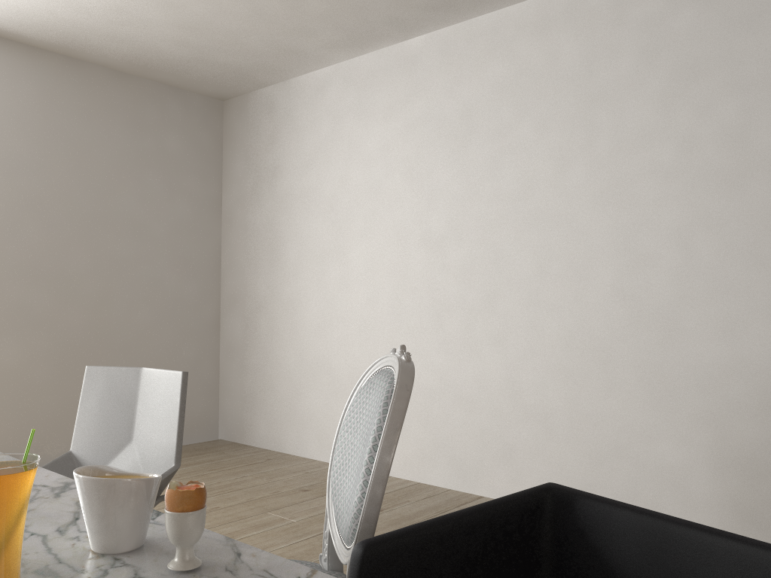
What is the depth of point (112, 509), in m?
0.86
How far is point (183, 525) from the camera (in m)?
0.79
